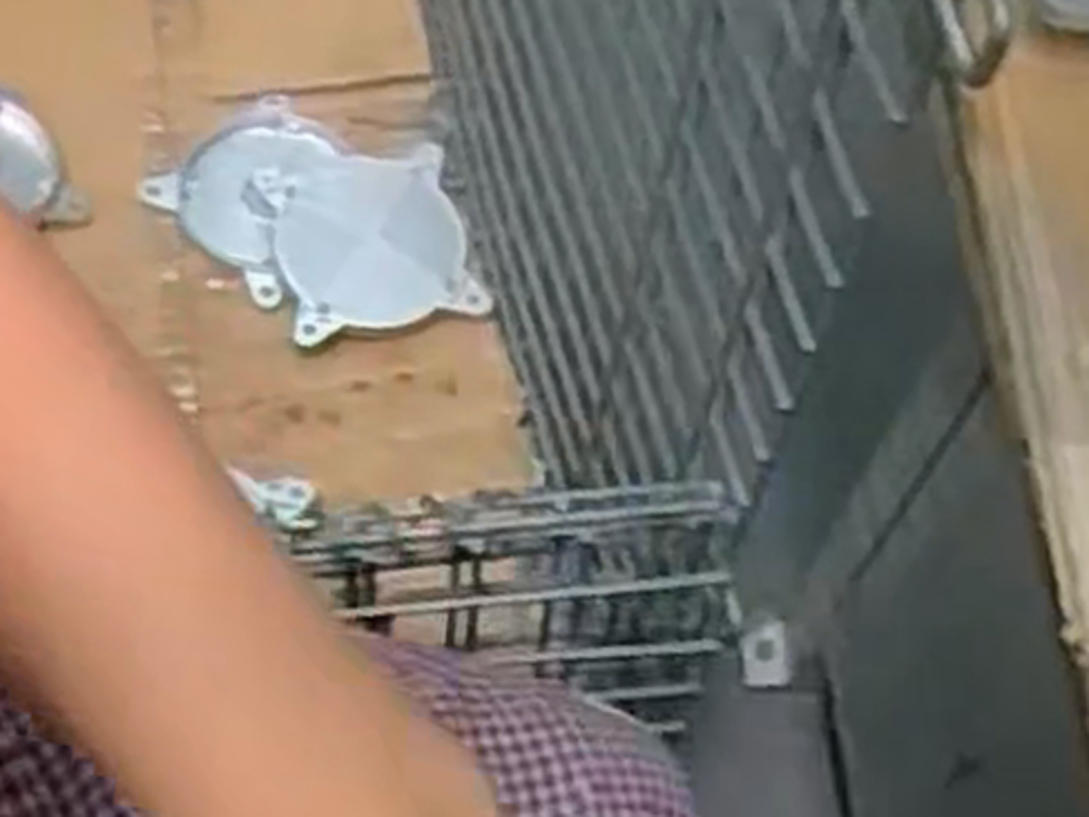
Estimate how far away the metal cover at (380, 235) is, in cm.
127.8
